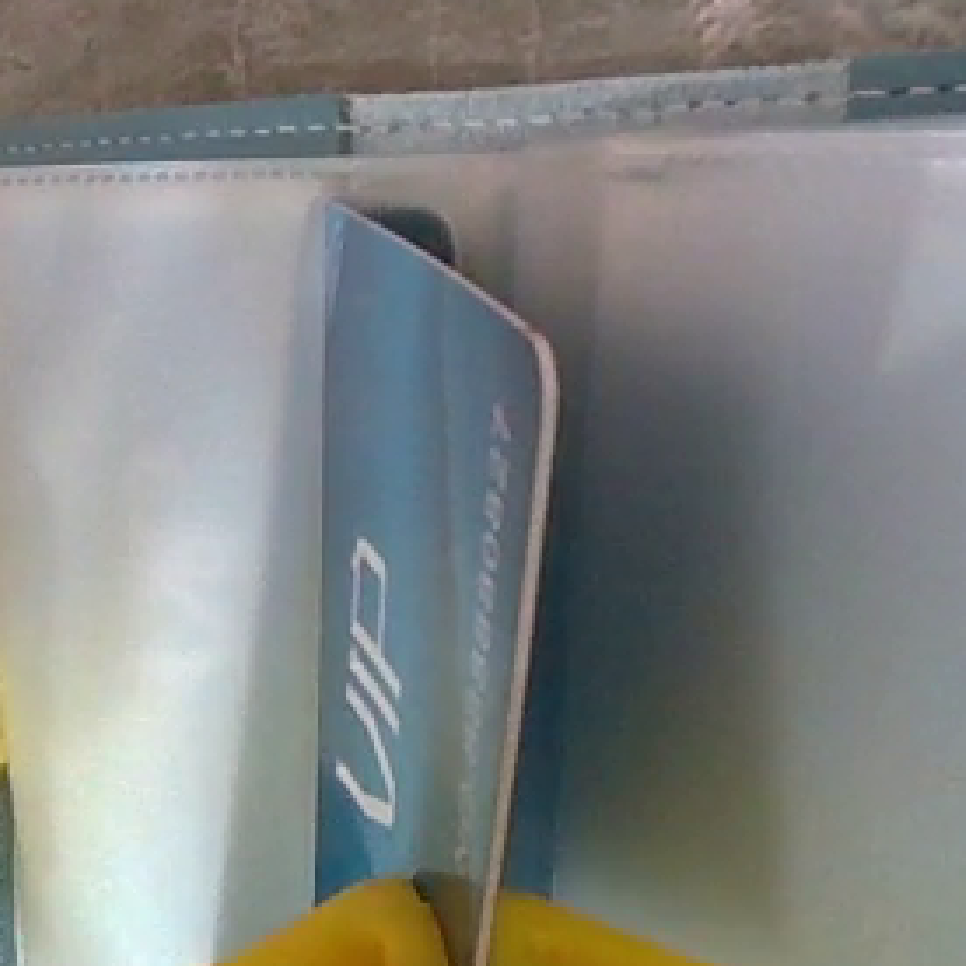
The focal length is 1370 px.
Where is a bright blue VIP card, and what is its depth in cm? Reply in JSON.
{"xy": [435, 372], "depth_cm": 9.1}
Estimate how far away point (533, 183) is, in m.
0.106
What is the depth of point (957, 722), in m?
0.089
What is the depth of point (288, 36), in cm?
12.3
